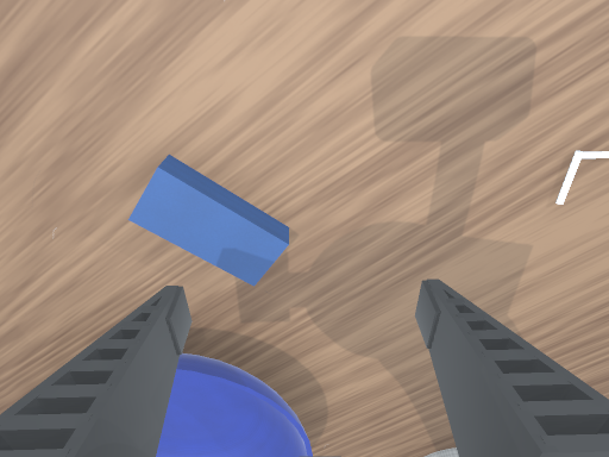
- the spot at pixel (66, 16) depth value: 128 mm.
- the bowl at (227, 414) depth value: 237 mm.
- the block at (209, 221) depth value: 153 mm.
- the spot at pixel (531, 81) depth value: 143 mm.
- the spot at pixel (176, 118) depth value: 146 mm.
